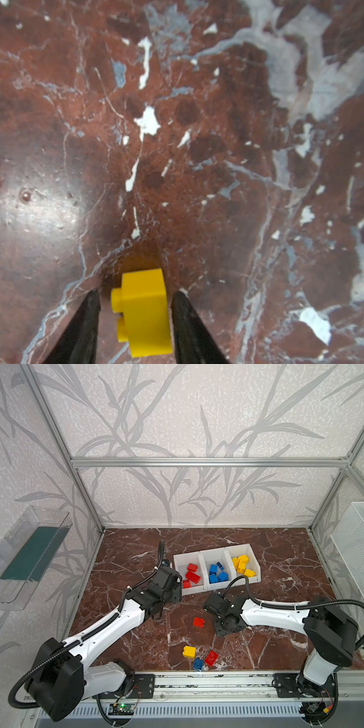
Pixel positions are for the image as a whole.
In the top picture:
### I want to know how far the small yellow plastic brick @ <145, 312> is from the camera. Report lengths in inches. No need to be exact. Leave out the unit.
3

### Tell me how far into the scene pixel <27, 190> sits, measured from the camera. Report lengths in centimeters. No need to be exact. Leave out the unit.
8

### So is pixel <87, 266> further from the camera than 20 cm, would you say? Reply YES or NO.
NO

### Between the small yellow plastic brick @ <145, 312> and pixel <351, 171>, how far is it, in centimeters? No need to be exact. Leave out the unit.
11

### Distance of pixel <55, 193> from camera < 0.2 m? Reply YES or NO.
YES

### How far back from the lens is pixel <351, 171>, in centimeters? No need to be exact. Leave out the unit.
11

